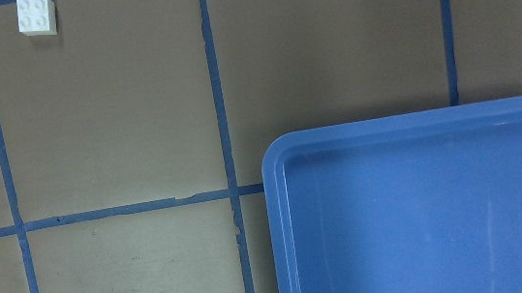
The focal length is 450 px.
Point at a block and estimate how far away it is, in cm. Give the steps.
Pixel: (36, 13)
Edges: (18, 18), (54, 15)
Size in the image = √((54 - 18)² + (18 - 15)²) = 36 px
Physical size ≈ 3.5 cm
Distance from the camera = focal length · physical size / size in the image = 450 · 3.5 / 36 = 43.8 cm
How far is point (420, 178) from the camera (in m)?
0.477
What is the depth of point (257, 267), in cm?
49.8
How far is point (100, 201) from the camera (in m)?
0.495
